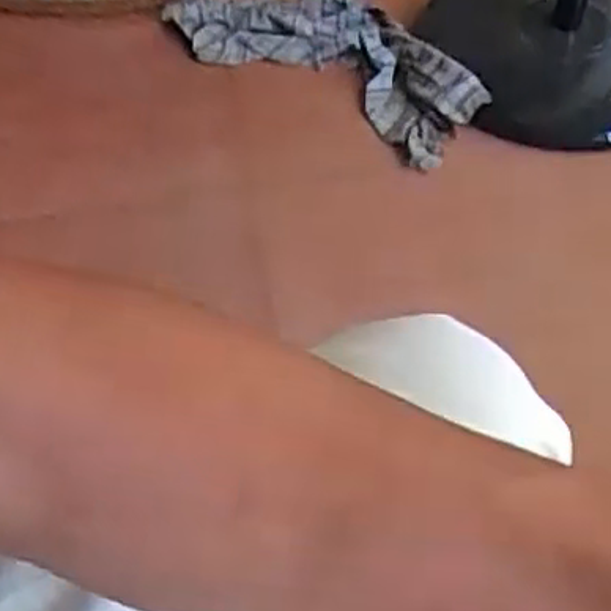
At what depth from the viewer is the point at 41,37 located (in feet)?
4.275

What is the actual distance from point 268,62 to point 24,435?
1.001m

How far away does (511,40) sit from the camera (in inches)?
51.12

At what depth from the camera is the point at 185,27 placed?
1.263m

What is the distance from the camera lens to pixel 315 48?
1.252 meters

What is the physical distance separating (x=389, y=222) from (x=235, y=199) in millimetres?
189

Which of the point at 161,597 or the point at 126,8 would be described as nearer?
the point at 161,597

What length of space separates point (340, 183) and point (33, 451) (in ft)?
3.047

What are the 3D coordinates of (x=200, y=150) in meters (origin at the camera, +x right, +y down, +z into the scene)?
(-0.128, -0.191, 1.254)

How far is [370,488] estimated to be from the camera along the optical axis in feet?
0.933

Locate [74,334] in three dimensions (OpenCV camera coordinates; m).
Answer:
(-0.068, 0.008, 0.311)

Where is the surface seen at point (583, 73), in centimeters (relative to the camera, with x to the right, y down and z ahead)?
(35.7, -29.9, 129.2)

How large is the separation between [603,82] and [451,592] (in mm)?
1130

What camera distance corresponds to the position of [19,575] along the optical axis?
1.405 ft

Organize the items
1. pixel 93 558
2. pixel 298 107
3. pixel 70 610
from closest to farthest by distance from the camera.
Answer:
pixel 93 558 → pixel 70 610 → pixel 298 107

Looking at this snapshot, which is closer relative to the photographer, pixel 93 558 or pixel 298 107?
pixel 93 558

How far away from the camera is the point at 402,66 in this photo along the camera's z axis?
1.224 metres

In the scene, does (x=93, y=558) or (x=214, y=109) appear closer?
(x=93, y=558)

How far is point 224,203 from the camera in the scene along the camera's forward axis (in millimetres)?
1247

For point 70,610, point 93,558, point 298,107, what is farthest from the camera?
point 298,107

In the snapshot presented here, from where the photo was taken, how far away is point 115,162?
1.302 meters

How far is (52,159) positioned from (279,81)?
318 millimetres

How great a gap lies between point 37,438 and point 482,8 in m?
1.105
